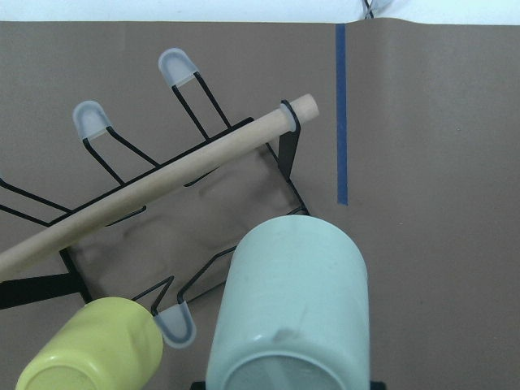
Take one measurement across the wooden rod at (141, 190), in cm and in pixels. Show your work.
Real size ≈ 1.3 cm
Opposite edges: (136, 181), (147, 202)
Apparent size = √((147 − 136)² + (202 − 181)²) = 24 px
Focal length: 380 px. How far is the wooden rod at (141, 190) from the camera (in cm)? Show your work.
Distance = focal length × real size ÷ apparent size = 380 × 1.3 ÷ 24 = 20.6 cm
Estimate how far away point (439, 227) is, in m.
0.377
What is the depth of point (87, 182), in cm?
38.6
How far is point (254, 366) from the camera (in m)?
0.137
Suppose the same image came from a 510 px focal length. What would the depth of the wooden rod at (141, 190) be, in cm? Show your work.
Distance = focal length × real size ÷ apparent size = 510 × 1.3 ÷ 24 = 27.6 cm
